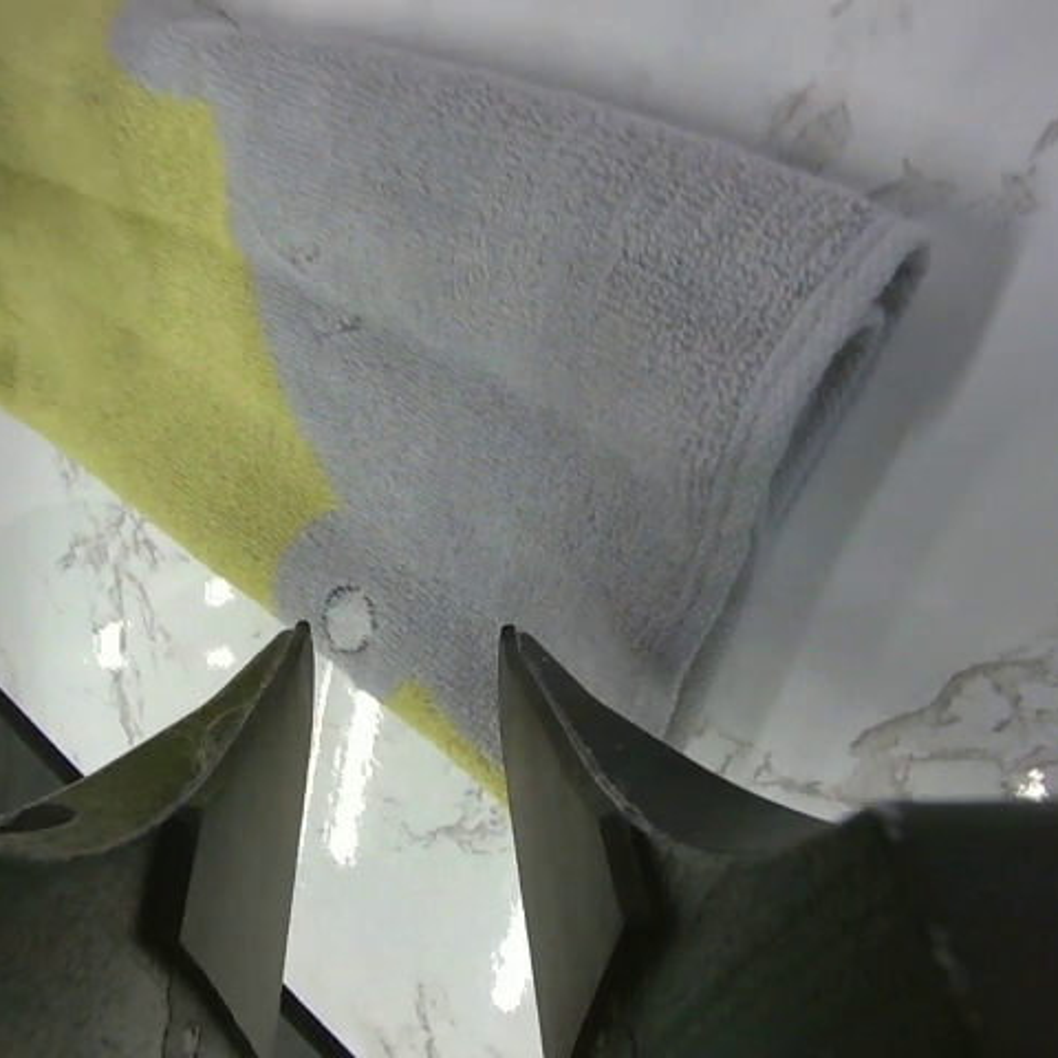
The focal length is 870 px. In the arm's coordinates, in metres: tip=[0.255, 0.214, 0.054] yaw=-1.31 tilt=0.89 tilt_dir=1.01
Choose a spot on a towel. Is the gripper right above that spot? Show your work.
Towel: at (455, 351)
Spot straight below the gripper: (500, 606)
Offset right in the picture ≈ -0.011 m
Offset up in the picture ≈ 0.049 m
Picture right, in the arm's axes = (cos(yaw), sin(yaw)) = (cos(-1.31), sin(-1.31)) = (0.258, -0.966)
Picture up, in the arm's axes = (-sin(yaw), cos(yaw)) = (0.966, 0.258)
Move = offset right * picture right + offset up * picture up = -0.011 * (0.258, -0.966) + 0.049 * (0.966, 0.258) = (0.044, 0.023) m
New position = tip + move = (0.255, 0.214) + (0.044, 0.023) = (0.299, 0.237) m
Distance to move = sqrt(0.044^2 + 0.023^2) = 0.050 m
Lined up (within 0.02 m)? 0.050 >= 0.02, so no
